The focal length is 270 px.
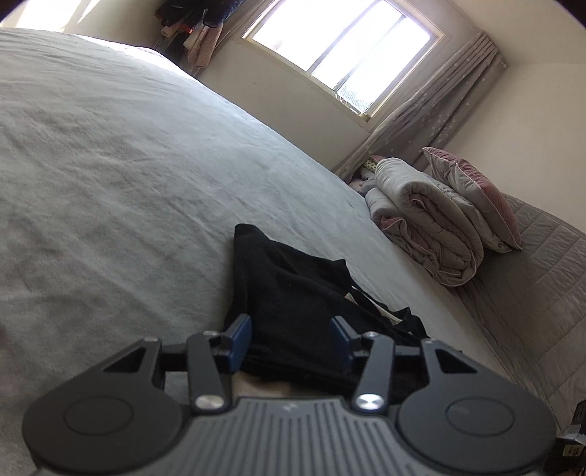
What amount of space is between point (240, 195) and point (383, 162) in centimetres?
115.3

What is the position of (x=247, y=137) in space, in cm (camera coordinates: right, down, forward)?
(-11.4, -33.3, 69.7)

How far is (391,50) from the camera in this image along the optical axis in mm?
1868

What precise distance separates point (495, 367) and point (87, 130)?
0.976 m

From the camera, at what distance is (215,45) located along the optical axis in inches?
66.50

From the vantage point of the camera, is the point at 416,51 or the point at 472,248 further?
the point at 416,51

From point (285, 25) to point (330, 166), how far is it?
1.426 metres

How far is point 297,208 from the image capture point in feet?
1.484

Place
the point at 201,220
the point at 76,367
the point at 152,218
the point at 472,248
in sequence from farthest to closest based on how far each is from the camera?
the point at 472,248, the point at 201,220, the point at 152,218, the point at 76,367

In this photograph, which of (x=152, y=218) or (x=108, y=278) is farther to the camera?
(x=152, y=218)

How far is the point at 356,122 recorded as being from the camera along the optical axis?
2.110 m

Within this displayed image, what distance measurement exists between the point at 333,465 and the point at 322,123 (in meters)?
2.414

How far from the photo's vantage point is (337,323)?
0.135m

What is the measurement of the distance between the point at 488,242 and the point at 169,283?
119.4 centimetres

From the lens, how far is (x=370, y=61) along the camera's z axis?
195.1 centimetres

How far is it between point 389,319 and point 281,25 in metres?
2.602

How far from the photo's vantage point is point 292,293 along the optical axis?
221mm

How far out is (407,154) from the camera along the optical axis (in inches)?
84.40

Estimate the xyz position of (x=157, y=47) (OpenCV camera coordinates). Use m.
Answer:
(-1.101, -1.757, 1.580)

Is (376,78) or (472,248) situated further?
(376,78)

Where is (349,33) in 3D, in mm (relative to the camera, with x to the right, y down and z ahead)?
(546, -2025, 1813)

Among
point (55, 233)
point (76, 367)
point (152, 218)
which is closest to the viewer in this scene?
point (76, 367)

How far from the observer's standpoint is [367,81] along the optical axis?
2.057 metres
